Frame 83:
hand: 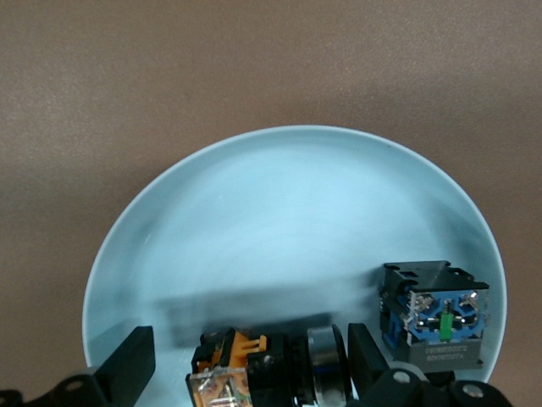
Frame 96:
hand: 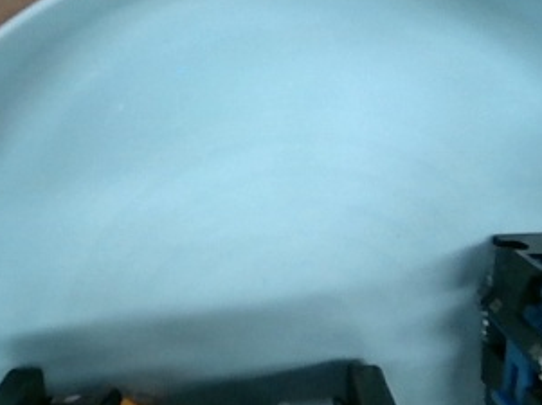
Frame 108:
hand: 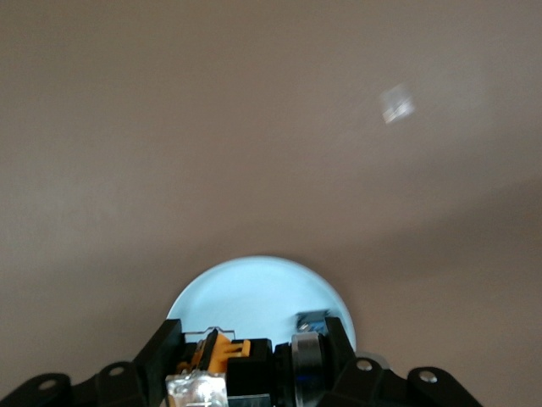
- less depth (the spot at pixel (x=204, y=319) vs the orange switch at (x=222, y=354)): the orange switch at (x=222, y=354)
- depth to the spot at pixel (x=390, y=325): 32.8 cm
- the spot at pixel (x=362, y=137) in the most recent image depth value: 31.6 cm
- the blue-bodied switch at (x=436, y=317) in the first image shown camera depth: 13.2 cm
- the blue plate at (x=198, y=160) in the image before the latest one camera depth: 14.0 cm
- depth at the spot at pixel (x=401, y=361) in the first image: 14.0 cm
